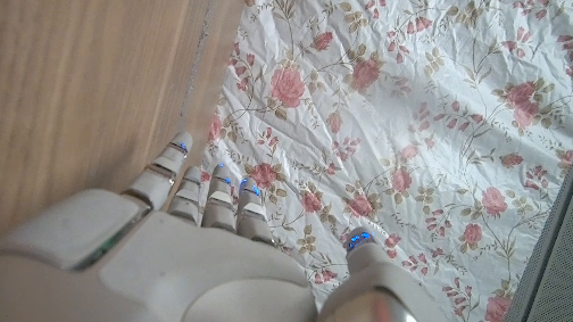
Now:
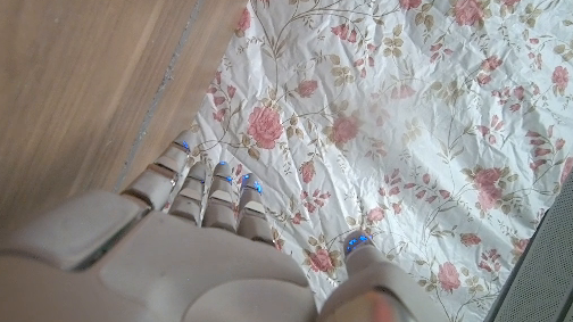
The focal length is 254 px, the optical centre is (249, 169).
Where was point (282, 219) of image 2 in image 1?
[317, 171]
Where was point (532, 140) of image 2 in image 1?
[565, 45]
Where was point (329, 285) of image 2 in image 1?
[372, 228]
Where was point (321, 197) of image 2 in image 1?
[351, 144]
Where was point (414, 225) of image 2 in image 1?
[450, 156]
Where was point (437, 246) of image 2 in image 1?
[477, 173]
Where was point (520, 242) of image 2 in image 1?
[566, 154]
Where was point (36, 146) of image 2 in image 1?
[136, 66]
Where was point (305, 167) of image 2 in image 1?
[332, 118]
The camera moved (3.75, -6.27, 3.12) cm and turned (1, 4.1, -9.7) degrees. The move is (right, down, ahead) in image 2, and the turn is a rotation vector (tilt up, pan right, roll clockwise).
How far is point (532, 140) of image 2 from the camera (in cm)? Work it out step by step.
In image 1: (565, 45)
Lens distortion: small, but non-square pixels can throw off triangulation
Depth by eye ~ 55.9 cm
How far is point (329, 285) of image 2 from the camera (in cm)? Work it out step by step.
In image 1: (372, 228)
Lens distortion: small, but non-square pixels can throw off triangulation
Depth by eye ~ 58.6 cm
